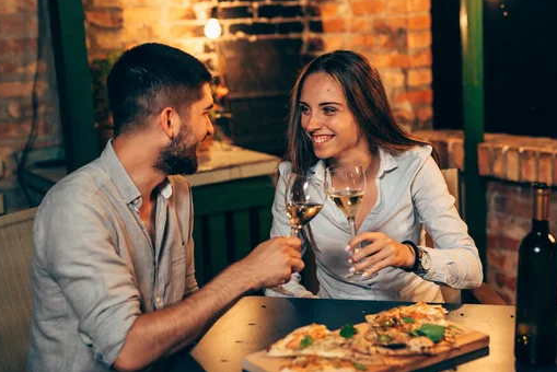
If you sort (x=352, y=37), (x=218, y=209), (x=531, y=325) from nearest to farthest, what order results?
(x=531, y=325) → (x=218, y=209) → (x=352, y=37)

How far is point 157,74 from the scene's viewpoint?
1943 millimetres

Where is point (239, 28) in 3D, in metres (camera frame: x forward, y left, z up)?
(4.19, 0.21, 0.84)

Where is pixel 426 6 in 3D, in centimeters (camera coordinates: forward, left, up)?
(398, -76, 92)

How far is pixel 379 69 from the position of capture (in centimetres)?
403

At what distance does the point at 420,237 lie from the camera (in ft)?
8.28

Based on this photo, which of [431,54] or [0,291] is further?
[431,54]

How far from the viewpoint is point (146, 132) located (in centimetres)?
195

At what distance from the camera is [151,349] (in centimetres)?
166

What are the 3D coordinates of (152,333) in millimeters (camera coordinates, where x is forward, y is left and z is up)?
(1656, 267, -313)

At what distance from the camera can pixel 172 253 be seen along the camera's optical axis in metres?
2.10

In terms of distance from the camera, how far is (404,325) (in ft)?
5.25

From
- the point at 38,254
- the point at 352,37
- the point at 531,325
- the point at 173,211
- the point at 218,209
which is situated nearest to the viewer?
the point at 531,325

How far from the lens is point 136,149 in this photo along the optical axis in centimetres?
195

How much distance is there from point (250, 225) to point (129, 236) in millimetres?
1752

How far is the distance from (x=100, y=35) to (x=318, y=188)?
6.47 ft

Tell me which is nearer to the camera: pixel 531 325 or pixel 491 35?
pixel 531 325

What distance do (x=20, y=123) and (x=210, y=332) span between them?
2304 millimetres

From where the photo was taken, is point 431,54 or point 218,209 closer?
point 218,209

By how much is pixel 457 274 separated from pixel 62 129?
7.62 ft

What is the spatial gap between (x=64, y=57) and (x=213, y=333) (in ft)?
5.64

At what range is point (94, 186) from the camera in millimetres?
1845

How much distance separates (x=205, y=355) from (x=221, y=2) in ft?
9.29
